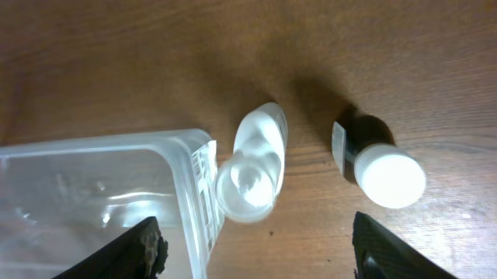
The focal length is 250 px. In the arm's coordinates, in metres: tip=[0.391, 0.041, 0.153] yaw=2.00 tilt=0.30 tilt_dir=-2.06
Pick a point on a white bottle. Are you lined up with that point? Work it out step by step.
White bottle: pixel (249, 182)
Going straight down, the gripper lands at: (254, 205)
Offset right in the picture ≈ -0.003 m
Offset up in the picture ≈ 0.011 m
Picture right, in the arm's axes = (cos(yaw), sin(yaw)) = (cos(2.00), sin(2.00)) = (-0.416, 0.909)
Picture up, in the arm's axes = (-sin(yaw), cos(yaw)) = (-0.909, -0.416)
Move = offset right × picture right + offset up × picture up = -0.003 × (-0.416, 0.909) + 0.011 × (-0.909, -0.416) = (-0.009, -0.007) m
New position = tip + move = (0.391, 0.041) + (-0.009, -0.007) = (0.382, 0.034) m
Distance to move = √((-0.009)² + (-0.007)²) = 0.011 m
Lined up (within 0.02 m)? 0.011 < 0.02, so yes
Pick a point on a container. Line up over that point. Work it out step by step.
Container: pixel (85, 185)
Going straight down, the gripper lands at: (254, 205)
Offset right in the picture ≈ -0.233 m
Offset up in the picture ≈ -0.066 m (measured in the arm's xy plane; from this camera angle, the point appears above the landing spot)
Picture right, in the arm's axes = (cos(yaw), sin(yaw)) = (cos(2.00), sin(2.00)) = (-0.416, 0.909)
Picture up, in the arm's axes = (-sin(yaw), cos(yaw)) = (-0.909, -0.416)
Move = offset right × picture right + offset up × picture up = -0.233 × (-0.416, 0.909) + (-0.066) × (-0.909, -0.416) = (0.157, -0.184) m
New position = tip + move = (0.391, 0.041) + (0.157, -0.184) = (0.548, -0.143) m
Distance to move = √(0.157² + (-0.184)²) = 0.242 m
Already lined up (within 0.02 m)? 0.242 ≥ 0.02, so no
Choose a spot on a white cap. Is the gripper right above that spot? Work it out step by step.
White cap: pixel (390, 177)
Going straight down, the gripper lands at: (254, 205)
Offset right in the picture ≈ 0.066 m
Offset up in the picture ≈ 0.009 m
Picture right, in the arm's axes = (cos(yaw), sin(yaw)) = (cos(2.00), sin(2.00)) = (-0.416, 0.909)
Picture up, in the arm's axes = (-sin(yaw), cos(yaw)) = (-0.909, -0.416)
Move = offset right × picture right + offset up × picture up = 0.066 × (-0.416, 0.909) + 0.009 × (-0.909, -0.416) = (-0.036, 0.056) m
New position = tip + move = (0.391, 0.041) + (-0.036, 0.056) = (0.355, 0.097) m
Distance to move = √((-0.036)² + 0.056²) = 0.067 m
Lined up (within 0.02 m)? 0.067 ≥ 0.02, so no
